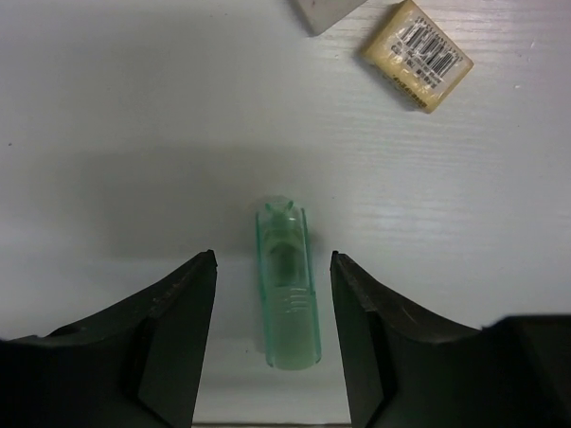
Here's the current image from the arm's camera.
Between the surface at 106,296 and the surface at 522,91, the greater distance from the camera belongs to the surface at 106,296.
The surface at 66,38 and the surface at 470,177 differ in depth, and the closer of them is the surface at 66,38.
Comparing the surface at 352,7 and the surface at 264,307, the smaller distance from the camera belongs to the surface at 352,7.
